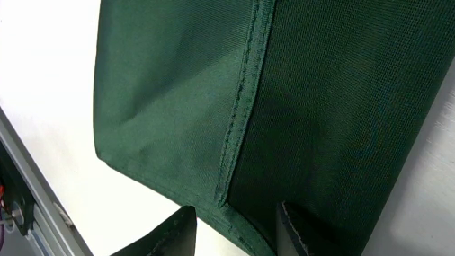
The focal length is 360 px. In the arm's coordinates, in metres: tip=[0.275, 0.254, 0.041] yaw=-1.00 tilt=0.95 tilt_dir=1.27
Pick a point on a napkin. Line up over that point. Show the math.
Napkin: pixel (256, 83)
Where the gripper would land: (252, 205)
Offset right in the picture ~ 0.007 m
Offset up in the picture ~ 0.052 m
Picture right, in the arm's axes = (cos(yaw), sin(yaw)) = (cos(-1.00), sin(-1.00)) = (0.540, -0.841)
Picture up, in the arm's axes = (-sin(yaw), cos(yaw)) = (0.841, 0.540)
Move = offset right * picture right + offset up * picture up = 0.007 * (0.540, -0.841) + 0.052 * (0.841, 0.540) = (0.048, 0.022) m
Target = tip + move = (0.275, 0.254) + (0.048, 0.022) = (0.323, 0.276) m
Length of the move = sqrt(0.048**2 + 0.022**2) = 0.053 m
Lined up to begin with (within 0.02 m)? 0.053 >= 0.02, so no
